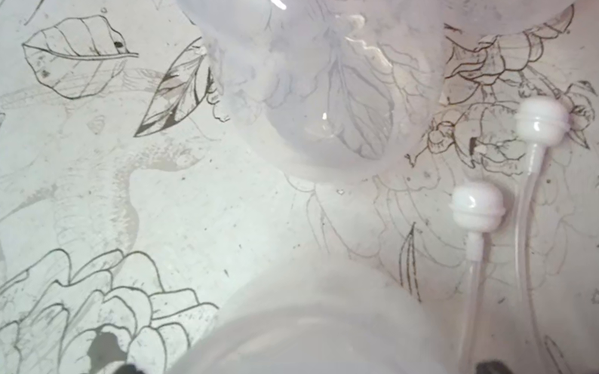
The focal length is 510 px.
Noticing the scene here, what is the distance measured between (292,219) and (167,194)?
55 millimetres

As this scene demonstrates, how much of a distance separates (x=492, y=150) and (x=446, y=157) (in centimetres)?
1.7

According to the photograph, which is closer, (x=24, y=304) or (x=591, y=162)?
(x=591, y=162)

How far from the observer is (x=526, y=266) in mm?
188

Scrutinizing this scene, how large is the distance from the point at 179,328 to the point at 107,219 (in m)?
0.053

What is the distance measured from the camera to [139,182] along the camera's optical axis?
22.0 centimetres

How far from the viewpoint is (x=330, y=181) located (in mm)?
199

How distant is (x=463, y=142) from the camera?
0.199 m

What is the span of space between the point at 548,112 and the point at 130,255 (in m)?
0.170

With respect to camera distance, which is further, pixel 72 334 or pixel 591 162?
pixel 72 334

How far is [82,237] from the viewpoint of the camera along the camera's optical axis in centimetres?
22.0

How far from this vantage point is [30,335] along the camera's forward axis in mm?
217

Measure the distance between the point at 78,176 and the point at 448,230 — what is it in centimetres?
15.7

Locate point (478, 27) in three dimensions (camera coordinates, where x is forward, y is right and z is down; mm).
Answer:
(196, 72, -60)

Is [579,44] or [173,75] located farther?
[173,75]

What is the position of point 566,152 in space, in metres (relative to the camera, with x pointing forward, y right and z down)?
(0.192, 0.102, -0.013)

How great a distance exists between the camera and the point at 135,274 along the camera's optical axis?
21.4 centimetres

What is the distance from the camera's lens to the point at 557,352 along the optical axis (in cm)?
18.3

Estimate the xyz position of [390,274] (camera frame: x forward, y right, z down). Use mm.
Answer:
(196, 34, 29)

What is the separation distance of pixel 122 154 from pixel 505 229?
0.159 m

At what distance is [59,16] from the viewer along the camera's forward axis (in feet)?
0.795
